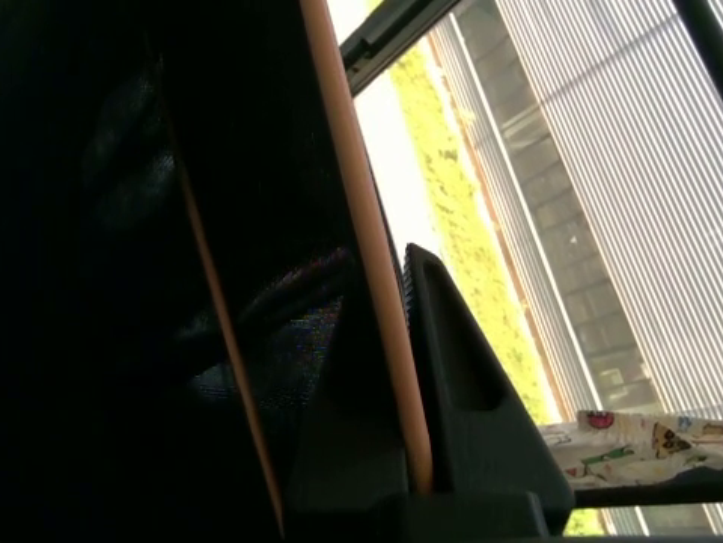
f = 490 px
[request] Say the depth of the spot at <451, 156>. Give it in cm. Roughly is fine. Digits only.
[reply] 442
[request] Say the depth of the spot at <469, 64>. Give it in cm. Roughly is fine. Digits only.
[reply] 432
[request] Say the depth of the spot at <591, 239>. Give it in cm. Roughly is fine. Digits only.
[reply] 395
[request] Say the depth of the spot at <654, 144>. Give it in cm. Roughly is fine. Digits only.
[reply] 355
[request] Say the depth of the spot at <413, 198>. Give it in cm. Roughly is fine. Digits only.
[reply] 426
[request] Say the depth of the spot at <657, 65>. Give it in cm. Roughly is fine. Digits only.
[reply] 347
